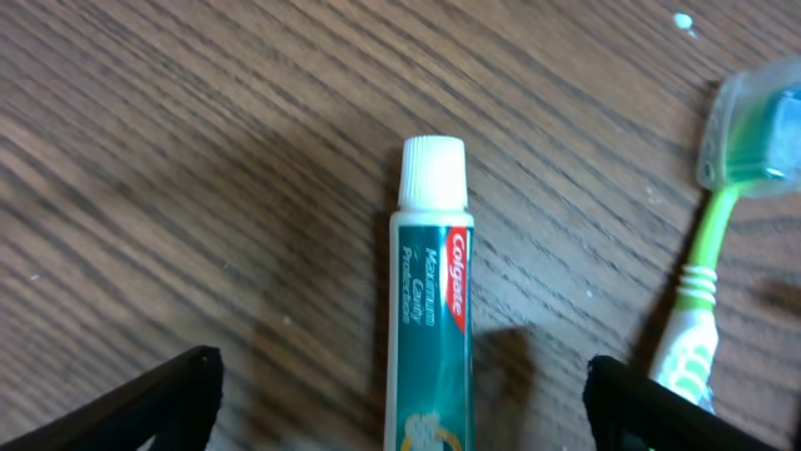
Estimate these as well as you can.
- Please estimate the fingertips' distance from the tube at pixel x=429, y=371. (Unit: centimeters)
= 0.8
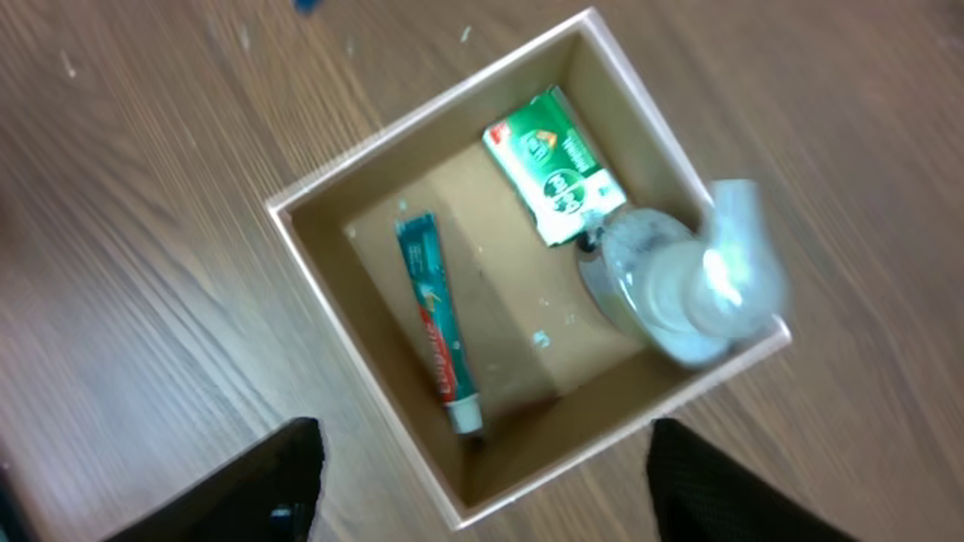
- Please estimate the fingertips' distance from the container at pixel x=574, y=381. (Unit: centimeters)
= 25.4
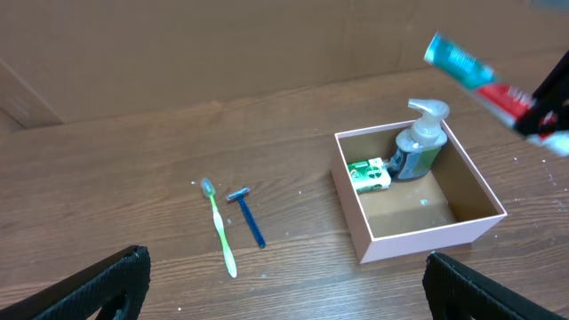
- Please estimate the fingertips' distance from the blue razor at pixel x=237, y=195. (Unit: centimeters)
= 43.6
